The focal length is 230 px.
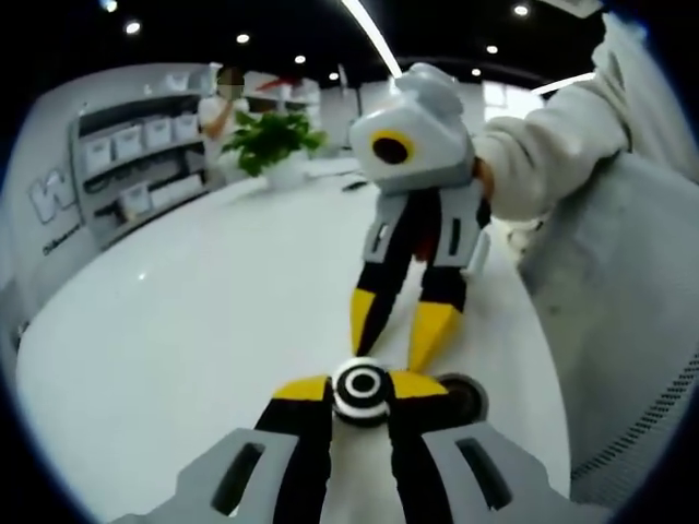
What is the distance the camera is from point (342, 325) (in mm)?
187

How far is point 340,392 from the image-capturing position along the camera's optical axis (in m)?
0.116

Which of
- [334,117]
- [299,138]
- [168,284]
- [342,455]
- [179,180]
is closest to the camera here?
[342,455]

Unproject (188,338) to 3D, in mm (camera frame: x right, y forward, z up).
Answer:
(-159, 172, -68)

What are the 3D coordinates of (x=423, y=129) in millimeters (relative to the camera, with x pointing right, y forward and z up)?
(39, 111, 79)

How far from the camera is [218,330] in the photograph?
18.5cm

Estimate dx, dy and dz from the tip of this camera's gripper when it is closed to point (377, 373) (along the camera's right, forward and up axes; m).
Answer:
(0.009, 0.007, -0.002)

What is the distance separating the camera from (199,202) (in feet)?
2.768

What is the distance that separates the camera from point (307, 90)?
11.104ft

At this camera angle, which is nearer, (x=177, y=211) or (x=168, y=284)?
(x=168, y=284)

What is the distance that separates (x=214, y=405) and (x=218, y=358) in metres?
0.045

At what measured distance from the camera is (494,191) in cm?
17.1

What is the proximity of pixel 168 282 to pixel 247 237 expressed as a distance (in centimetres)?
16.4

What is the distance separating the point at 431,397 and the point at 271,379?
11.3cm

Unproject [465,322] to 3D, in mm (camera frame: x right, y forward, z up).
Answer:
(94, 177, -47)

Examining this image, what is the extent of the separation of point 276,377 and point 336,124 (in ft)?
16.331

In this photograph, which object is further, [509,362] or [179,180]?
[179,180]

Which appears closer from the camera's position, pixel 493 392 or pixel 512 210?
pixel 493 392

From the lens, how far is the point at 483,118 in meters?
3.523

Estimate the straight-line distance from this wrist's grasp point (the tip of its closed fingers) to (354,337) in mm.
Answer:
42

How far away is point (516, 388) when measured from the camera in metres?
0.115

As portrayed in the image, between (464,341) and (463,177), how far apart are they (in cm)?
12.1

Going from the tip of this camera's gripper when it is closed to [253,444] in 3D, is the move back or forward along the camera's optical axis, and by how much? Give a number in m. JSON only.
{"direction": "back", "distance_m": 0.065}

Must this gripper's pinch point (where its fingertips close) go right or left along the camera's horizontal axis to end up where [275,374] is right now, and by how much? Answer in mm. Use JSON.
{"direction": "left", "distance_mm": 60}

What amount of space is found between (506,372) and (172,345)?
0.287 metres

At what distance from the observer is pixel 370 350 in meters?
0.163

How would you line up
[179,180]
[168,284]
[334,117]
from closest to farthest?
[168,284] < [179,180] < [334,117]
